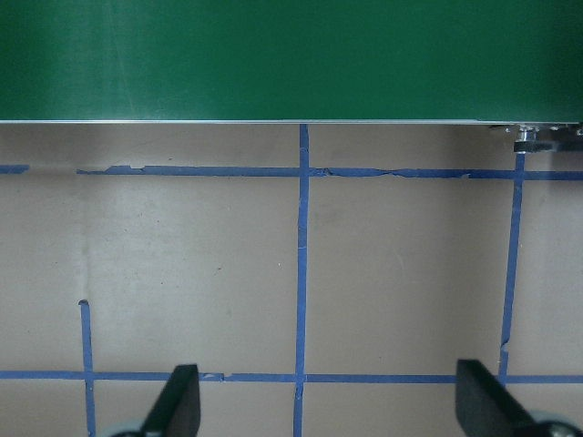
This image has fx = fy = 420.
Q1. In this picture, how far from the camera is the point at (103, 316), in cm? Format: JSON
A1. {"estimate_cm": 48.6}

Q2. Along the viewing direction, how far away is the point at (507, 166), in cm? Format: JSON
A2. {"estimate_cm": 46.5}

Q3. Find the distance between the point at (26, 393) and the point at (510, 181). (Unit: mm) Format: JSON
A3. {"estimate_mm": 609}

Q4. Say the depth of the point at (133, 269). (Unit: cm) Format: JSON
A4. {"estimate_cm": 47.9}

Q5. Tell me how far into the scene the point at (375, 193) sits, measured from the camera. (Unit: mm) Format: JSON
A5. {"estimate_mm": 469}

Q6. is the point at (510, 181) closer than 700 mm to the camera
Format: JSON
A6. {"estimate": true}

